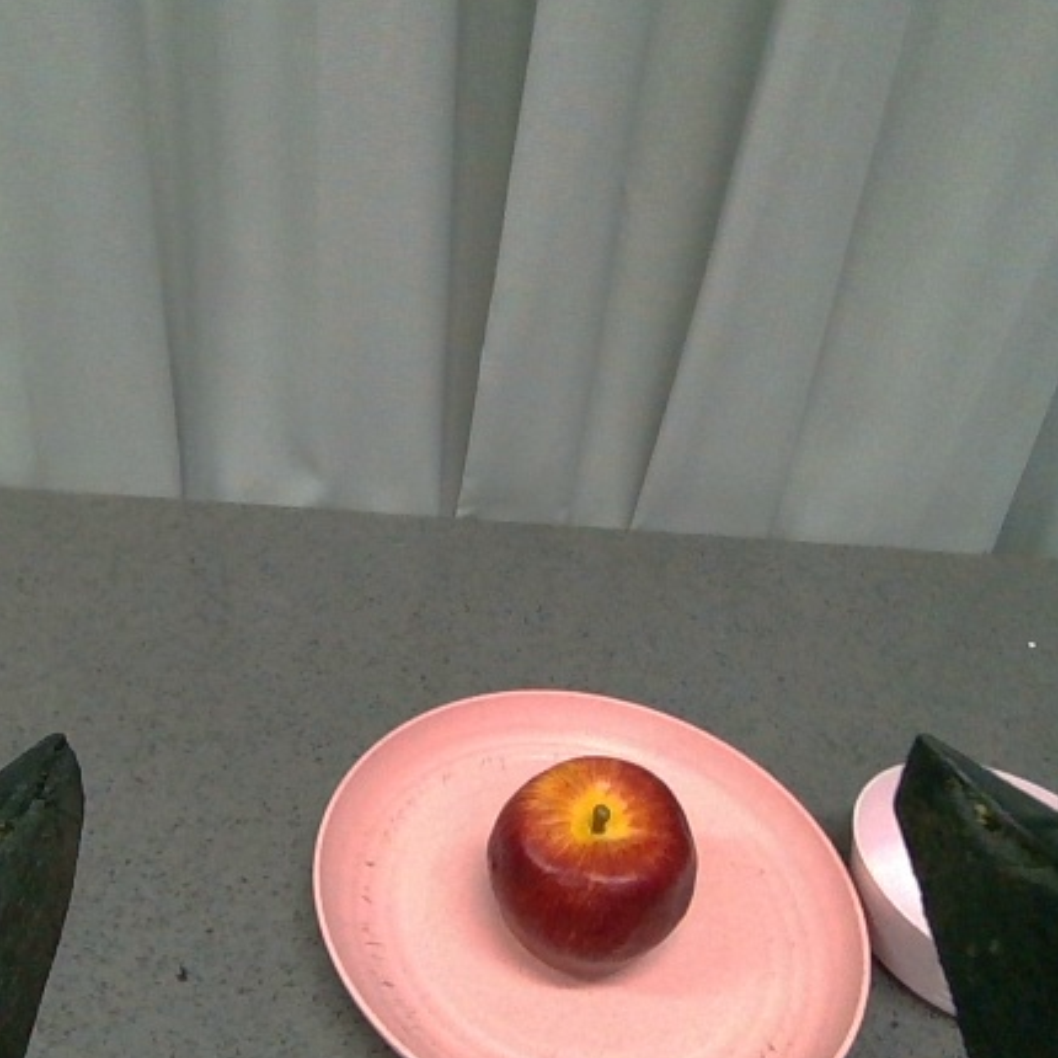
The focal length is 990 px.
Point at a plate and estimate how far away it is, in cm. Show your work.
Location: (690, 1051)
Edges: (322, 820), (859, 1022)
Size in pixels = √((859 − 322)² + (1022 − 820)²) = 574 px
Real size ≈ 22.2 cm
Distance = focal length × real size / size in pixels = 990 × 22.2 / 574 = 38.3 cm
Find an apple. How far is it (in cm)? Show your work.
Location: (591, 842)
Edges: (503, 914), (683, 811)
Size in pixels = √((683 − 503)² + (914 − 811)²) = 207 px
Real size ≈ 8.0 cm
Distance = focal length × real size / size in pixels = 990 × 8.0 / 207 = 38.3 cm
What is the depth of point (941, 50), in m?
0.541
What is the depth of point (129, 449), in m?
0.696
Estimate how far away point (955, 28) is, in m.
0.535
